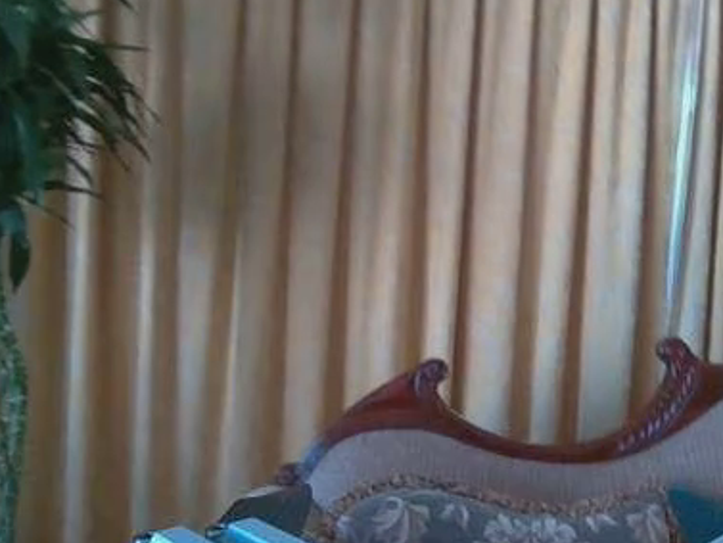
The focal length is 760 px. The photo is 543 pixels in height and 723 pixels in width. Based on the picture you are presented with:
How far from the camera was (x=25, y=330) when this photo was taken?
229.7 cm

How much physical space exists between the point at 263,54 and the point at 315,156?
1.075 ft

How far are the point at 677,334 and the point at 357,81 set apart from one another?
3.960ft

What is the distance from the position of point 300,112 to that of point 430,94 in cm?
38.6

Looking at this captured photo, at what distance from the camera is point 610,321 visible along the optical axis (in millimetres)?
2173

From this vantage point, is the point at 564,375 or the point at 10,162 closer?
the point at 10,162

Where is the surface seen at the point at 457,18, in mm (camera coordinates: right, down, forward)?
(284, -740, 2247)

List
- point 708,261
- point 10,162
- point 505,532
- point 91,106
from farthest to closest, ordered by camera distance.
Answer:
point 708,261 > point 91,106 > point 10,162 > point 505,532

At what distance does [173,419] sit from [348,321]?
1.952 feet

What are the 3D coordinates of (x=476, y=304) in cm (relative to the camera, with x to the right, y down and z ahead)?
(34.3, 9.7, 222.8)

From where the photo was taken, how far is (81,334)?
231.2 centimetres

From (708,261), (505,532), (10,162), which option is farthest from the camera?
(708,261)

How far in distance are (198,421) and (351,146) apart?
0.942 meters

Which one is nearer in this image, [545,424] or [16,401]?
[16,401]

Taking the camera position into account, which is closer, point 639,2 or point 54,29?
point 54,29

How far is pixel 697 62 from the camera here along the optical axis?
85.78 inches

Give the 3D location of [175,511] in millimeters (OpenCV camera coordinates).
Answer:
(-555, 722, 2301)

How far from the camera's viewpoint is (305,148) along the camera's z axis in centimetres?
228.9

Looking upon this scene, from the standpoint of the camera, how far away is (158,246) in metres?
2.312

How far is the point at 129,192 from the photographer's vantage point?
232.6cm

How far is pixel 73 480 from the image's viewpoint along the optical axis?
229.6cm

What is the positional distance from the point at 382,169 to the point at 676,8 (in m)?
0.989

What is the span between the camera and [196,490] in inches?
91.14
